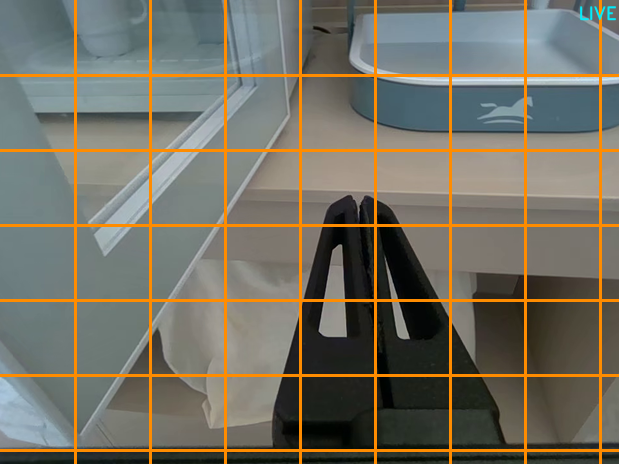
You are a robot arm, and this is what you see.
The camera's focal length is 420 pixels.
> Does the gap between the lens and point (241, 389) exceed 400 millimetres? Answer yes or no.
Yes.
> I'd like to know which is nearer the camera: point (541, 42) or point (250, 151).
That would be point (250, 151).
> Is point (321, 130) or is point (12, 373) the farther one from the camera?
Point (321, 130).
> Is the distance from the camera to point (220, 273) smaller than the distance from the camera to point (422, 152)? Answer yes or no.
No.
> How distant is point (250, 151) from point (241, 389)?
Around 486 millimetres, point to point.
